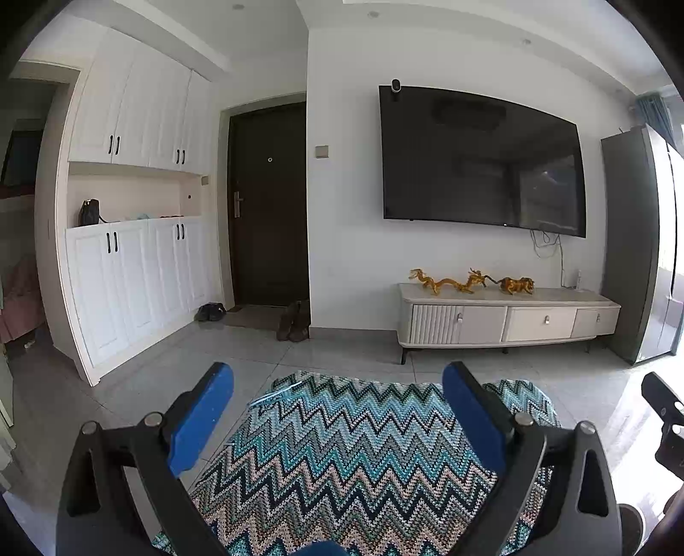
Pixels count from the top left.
<question>Which is the closer of the two, the low white cabinet at (505, 317) or the dark door at (269, 205)? Reply in plain English.</question>
<answer>Should be the low white cabinet.</answer>
<question>Which is the closer of the two, the zigzag-patterned teal cloth at (355, 445) or the wall TV at (479, 158)? Reply in plain English.</question>
<answer>Should be the zigzag-patterned teal cloth.</answer>
<question>Which is the closer of the two, the spot at (305, 294) or the spot at (333, 269)? Reply in plain English.</question>
<answer>Should be the spot at (333, 269).</answer>
<question>Which is the closer of the two, the spot at (329, 191) or the spot at (176, 248)? Reply in plain English.</question>
<answer>Should be the spot at (329, 191).</answer>
<question>Which is the closer of the two, the spot at (455, 451) or the spot at (128, 254)? Reply in plain English.</question>
<answer>Should be the spot at (455, 451).</answer>
